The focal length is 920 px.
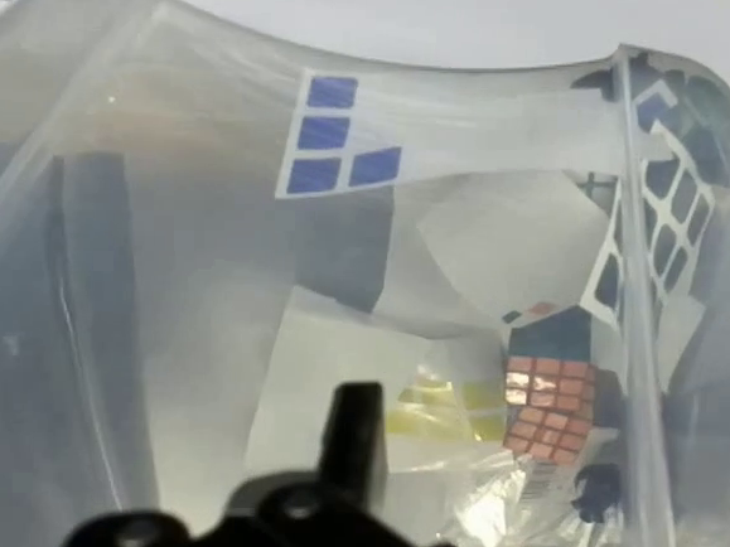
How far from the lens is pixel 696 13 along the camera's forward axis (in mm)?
486

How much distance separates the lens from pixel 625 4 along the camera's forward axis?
49.1 cm

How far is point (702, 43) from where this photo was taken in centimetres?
45.8

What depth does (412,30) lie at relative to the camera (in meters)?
0.451

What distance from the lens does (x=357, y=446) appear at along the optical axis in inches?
5.15

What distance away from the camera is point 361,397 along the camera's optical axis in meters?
0.147

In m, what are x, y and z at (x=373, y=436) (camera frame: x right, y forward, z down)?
(0.001, 0.136, 0.024)

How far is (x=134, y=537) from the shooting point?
107 mm

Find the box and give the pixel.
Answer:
(217, 247)

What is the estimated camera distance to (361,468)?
5.01 inches
